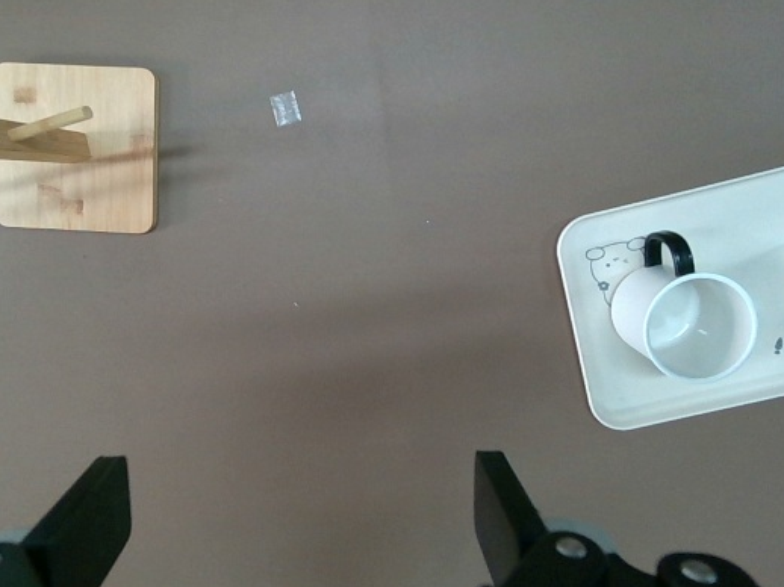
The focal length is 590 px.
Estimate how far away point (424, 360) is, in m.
0.584
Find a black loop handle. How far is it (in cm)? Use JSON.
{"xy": [681, 254], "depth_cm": 50.7}
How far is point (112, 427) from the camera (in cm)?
60.4
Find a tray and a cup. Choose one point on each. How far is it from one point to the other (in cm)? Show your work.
Tray: at (739, 224), depth ≈ 56.0 cm
Cup: at (686, 318), depth ≈ 57.1 cm
Gap in the image plane ≈ 10.2 cm
Depth gap = 57.1 − 56.0 = 1.1 cm
Straight-line distance = √(gap in the image plane² + depth gap²) = √(10.2² + 1.1²) = 10.3 cm
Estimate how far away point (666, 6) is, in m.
0.544
